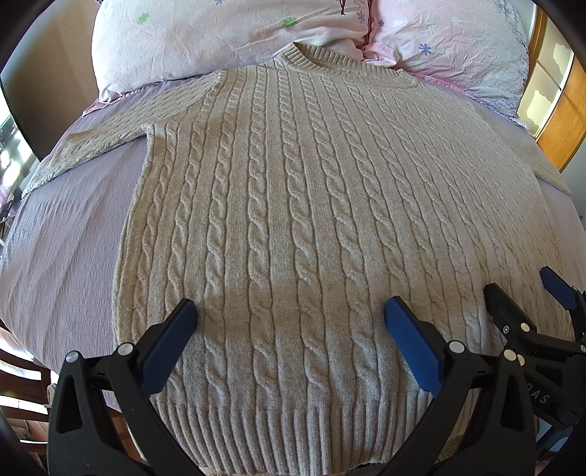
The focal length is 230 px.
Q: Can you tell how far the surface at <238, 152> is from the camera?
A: 14.9 cm.
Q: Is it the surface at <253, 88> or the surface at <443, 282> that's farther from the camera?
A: The farther one is the surface at <253, 88>.
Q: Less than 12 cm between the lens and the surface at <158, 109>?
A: No
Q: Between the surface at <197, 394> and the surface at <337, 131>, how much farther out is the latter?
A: 8.1 cm more distance.
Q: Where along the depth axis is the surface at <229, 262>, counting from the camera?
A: About 11.1 cm from the camera.
